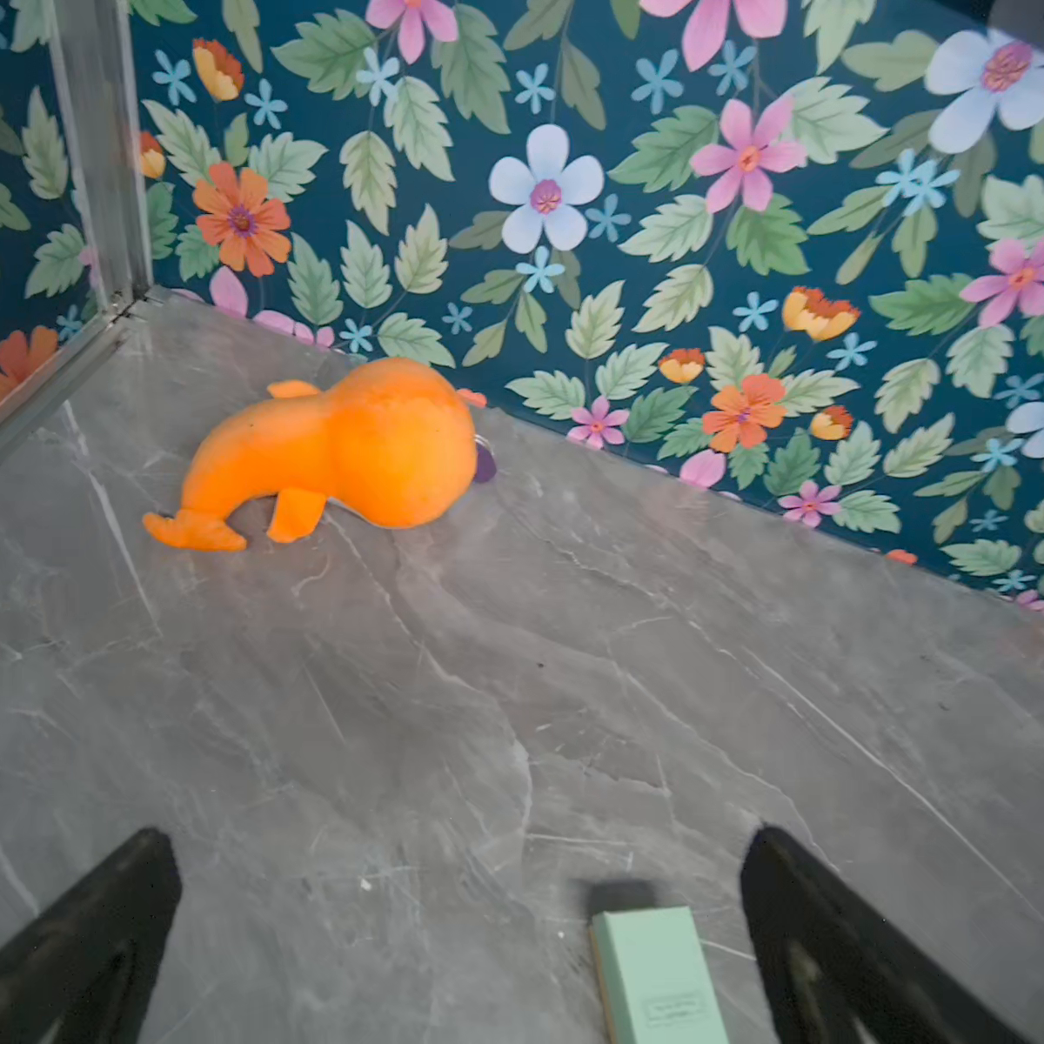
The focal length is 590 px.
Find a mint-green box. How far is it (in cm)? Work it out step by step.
Pixel: (651, 962)
Endpoints: (602, 990), (708, 970)
Span in pixels = √((708 − 602)² + (990 − 970)²) = 108 px
Real span ≈ 5.5 cm
Distance from the camera = focal length × real span ÷ span in pixels = 590 × 5.5 ÷ 108 = 30.0 cm
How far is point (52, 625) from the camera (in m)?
0.331
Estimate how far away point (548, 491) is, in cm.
52.4
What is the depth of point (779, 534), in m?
0.588
